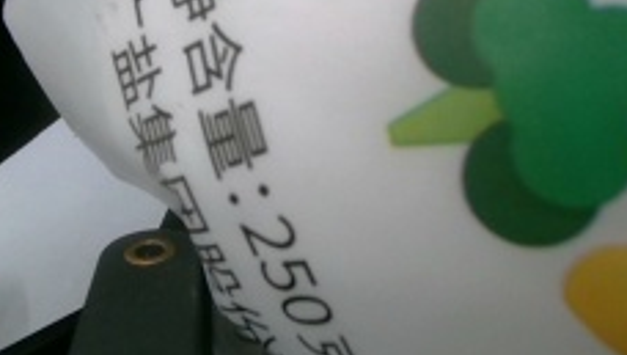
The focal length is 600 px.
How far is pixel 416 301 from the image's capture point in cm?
6.3

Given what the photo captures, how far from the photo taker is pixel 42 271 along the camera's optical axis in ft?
0.887

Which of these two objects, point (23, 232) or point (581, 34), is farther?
point (23, 232)

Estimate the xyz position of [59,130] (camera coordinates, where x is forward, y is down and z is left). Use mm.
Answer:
(360, -29, 154)

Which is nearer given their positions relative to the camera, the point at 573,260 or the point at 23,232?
the point at 573,260

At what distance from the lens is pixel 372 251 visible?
2.51 inches

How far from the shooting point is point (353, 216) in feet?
0.208

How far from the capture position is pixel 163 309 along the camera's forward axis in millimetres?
78

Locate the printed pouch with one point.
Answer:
(499, 111)

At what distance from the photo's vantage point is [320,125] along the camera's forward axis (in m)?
0.062

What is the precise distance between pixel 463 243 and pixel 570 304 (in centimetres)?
1.1

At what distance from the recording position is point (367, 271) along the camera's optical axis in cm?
6.5

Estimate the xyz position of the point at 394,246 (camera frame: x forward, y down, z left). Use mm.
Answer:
(62, 7, -8)

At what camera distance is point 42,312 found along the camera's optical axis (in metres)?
0.252

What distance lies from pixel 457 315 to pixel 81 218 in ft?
0.837

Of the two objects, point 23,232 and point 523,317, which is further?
point 23,232

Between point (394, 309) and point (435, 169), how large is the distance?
0.056ft

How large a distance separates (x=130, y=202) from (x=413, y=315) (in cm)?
23.0
